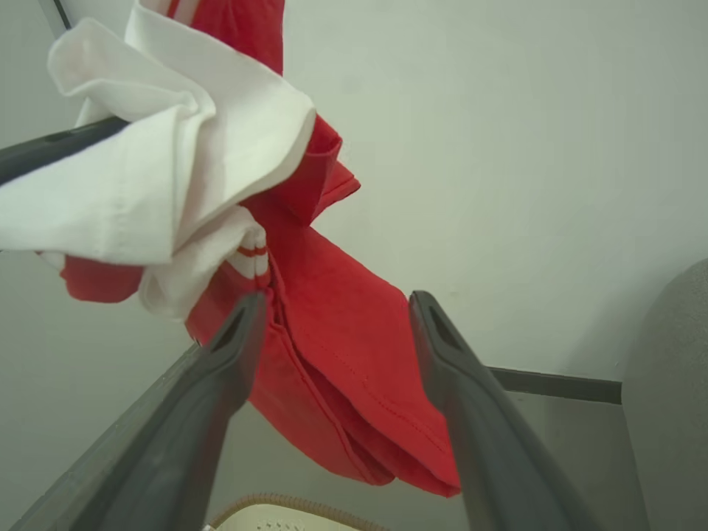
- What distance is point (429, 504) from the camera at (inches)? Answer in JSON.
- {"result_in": 20.2}
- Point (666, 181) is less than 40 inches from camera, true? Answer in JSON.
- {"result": true}
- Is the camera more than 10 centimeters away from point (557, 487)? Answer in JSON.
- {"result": false}
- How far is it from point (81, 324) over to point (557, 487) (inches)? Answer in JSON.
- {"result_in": 32.2}
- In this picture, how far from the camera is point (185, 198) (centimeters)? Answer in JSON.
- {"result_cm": 11.3}
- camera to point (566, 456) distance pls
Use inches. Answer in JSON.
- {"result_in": 20.8}
